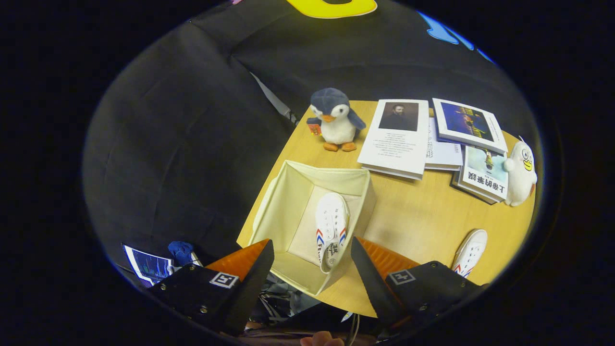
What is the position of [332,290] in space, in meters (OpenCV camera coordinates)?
(0.054, 0.345, 0.320)

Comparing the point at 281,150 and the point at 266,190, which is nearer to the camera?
the point at 266,190

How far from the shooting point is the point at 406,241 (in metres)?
0.30

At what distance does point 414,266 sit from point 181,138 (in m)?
0.92

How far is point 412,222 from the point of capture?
0.32 metres

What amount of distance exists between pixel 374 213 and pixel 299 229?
0.22 meters

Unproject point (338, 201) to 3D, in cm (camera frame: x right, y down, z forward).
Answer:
(6.1, 6.1, 36.8)

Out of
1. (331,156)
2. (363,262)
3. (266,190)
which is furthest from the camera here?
(266,190)

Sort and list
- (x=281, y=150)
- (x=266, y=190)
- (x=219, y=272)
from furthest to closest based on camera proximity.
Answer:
(x=281, y=150) → (x=266, y=190) → (x=219, y=272)

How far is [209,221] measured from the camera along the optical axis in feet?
2.60

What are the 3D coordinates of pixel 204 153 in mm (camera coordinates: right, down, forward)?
(-579, -159, 696)

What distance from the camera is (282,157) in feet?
2.10

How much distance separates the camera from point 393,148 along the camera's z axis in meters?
0.34

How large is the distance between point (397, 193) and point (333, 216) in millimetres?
181

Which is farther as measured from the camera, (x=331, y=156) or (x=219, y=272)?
(x=331, y=156)

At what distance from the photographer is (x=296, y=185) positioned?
40.1 centimetres

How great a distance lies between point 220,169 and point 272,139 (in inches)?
16.81

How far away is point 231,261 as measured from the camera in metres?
0.09

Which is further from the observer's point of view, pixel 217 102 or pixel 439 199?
pixel 217 102

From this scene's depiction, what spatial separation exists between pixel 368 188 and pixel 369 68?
1.799 ft

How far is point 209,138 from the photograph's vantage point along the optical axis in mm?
692

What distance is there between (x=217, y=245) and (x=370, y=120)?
121.3 cm

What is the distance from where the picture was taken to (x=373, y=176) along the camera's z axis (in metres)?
0.42
